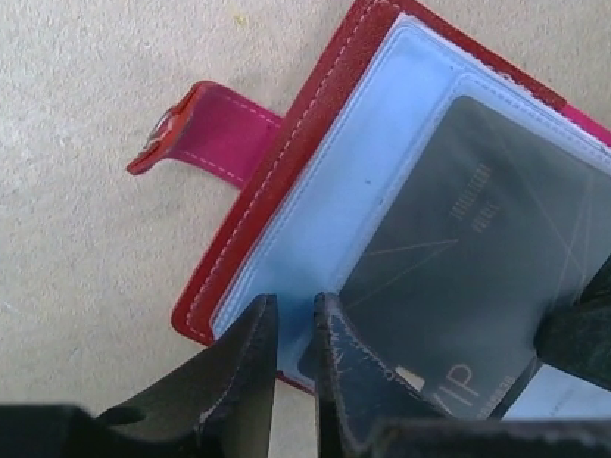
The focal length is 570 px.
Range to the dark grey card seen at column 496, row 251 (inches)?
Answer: That's 5.9 in.
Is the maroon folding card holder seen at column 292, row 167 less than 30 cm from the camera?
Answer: Yes
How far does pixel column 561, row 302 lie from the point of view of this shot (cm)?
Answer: Roughly 15.1 cm.
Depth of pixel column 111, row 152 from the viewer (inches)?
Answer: The camera is 5.7 in from pixel column 111, row 152.
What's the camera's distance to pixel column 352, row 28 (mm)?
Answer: Around 143 mm.
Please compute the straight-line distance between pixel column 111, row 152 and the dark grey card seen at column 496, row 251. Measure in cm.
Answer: That's roughly 10.2 cm.
